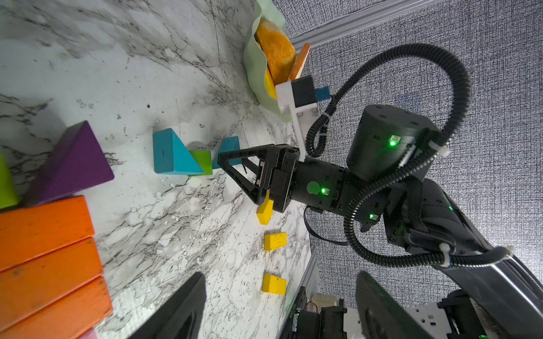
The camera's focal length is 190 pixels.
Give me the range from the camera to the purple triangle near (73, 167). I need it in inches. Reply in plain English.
The camera is 4.6 inches from the purple triangle near (73, 167).
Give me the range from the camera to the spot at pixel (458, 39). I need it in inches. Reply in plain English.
The camera is 20.1 inches from the spot at pixel (458, 39).
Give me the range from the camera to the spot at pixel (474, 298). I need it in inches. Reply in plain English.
The camera is 8.1 inches from the spot at pixel (474, 298).
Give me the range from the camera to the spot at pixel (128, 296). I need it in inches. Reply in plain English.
The camera is 6.4 inches from the spot at pixel (128, 296).
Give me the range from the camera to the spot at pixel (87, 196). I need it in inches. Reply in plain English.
The camera is 5.6 inches from the spot at pixel (87, 196).
